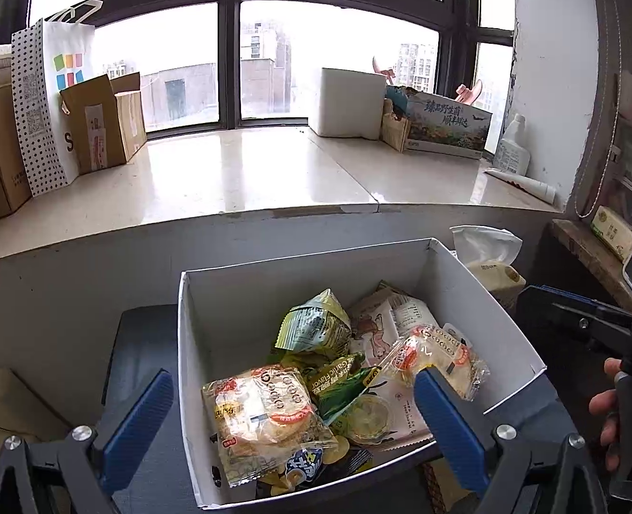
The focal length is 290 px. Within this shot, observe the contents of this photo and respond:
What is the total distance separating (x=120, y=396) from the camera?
25.0 centimetres

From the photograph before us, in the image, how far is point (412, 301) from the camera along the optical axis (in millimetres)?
324

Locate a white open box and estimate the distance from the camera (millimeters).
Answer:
(482, 316), 268 millimeters

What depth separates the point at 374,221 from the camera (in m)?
0.397

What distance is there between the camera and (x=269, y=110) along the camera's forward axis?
803mm

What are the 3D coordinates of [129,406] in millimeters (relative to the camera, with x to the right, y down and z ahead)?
(-60, 47, 71)

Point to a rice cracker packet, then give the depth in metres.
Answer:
(263, 407), 0.192 metres

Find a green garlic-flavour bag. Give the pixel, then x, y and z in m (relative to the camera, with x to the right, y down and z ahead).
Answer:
(339, 384), at (0.021, 0.104, 0.226)

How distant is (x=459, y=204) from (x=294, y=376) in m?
0.369

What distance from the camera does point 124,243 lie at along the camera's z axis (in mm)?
307

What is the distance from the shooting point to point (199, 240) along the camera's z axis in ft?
1.113

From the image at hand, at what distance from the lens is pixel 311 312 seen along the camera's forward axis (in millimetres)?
264

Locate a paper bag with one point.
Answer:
[48, 97]

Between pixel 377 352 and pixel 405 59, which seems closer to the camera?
pixel 377 352

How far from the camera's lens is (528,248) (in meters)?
0.546

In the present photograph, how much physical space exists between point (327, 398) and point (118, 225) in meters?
0.311

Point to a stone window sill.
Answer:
[253,178]

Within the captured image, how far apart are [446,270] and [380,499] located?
25.8 centimetres

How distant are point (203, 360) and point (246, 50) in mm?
807

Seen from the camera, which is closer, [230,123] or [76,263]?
[76,263]

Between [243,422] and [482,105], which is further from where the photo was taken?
[482,105]

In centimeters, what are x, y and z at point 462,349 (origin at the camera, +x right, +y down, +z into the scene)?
(14.8, 8.8, 25.5)
